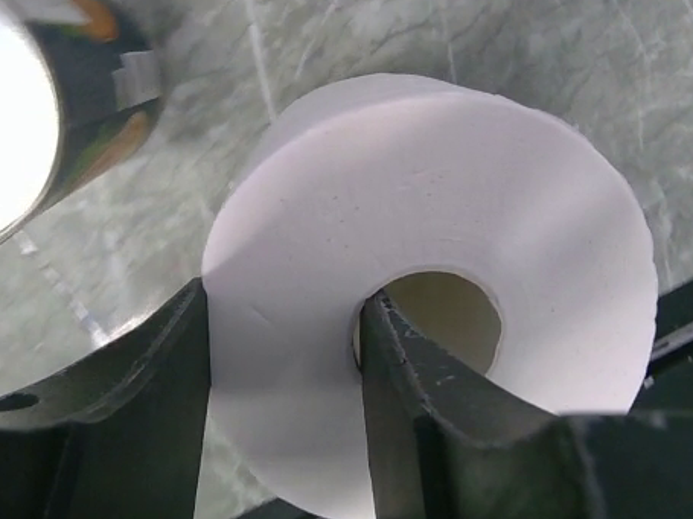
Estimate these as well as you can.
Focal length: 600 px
[INFO] viewer distance to pixel (480, 362) (inches): 5.8
[INFO] distance camera to pixel (146, 309) (inches): 10.6
[INFO] pixel (172, 32)-pixel (503, 401) closer to camera: pixel (503, 401)
[INFO] camera range to pixel (69, 239) (inches): 10.1
[INFO] camera-to-pixel (479, 317) distance (inches): 5.7
[INFO] pixel (692, 216) camera distance (inches): 10.6
